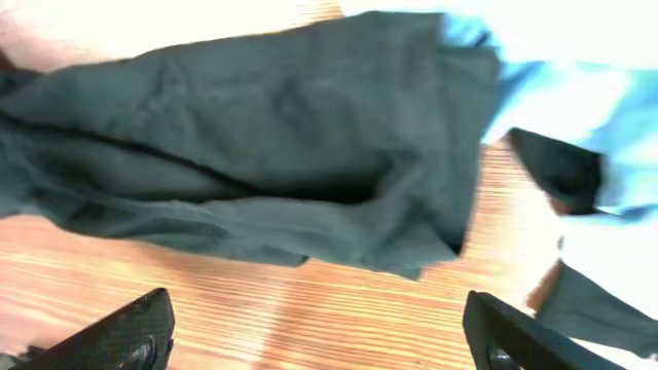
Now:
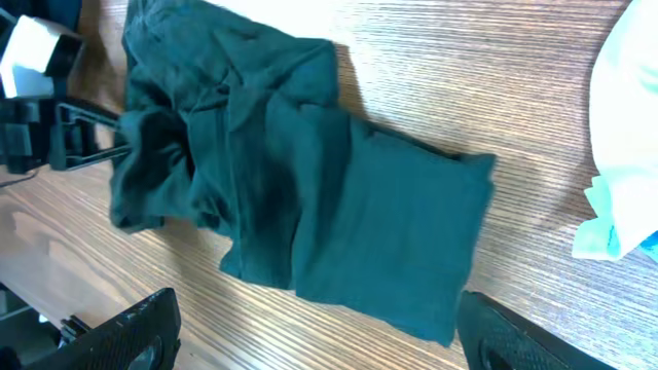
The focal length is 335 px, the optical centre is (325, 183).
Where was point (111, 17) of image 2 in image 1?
out of view
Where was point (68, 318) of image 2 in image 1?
[27, 348]
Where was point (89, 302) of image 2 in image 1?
[34, 331]
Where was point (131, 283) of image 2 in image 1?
[54, 303]
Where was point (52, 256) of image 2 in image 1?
out of view
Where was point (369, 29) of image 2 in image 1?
out of view
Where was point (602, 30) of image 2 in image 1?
out of view
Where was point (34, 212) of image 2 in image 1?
out of view
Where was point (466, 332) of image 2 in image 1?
on the gripper
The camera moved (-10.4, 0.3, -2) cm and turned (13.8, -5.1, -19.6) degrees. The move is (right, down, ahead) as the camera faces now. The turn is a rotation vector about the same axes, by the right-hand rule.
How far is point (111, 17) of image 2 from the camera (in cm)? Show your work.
Match in image 1: out of view, so can't triangulate
Depth by eye ≈ 37.8 cm
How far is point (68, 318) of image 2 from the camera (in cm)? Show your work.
Match in image 1: (27, 348)
Lens distortion: small
Corrected for the turn = (27, 348) rotated by (-13.8, 5.1, 19.6) degrees = (-5, 325)
Shift in x = -5 - 68 = -73 px
Pixels from centre = -5 - 325 = -330 px
Depth = (focal length × move right - pixels from centre × move ahead) / shift = (335 × (-10.4) - (-330) × (-2)) / (-73) = (-3484 - 660) / (-73) = -4144 / (-73) = 56.8 cm
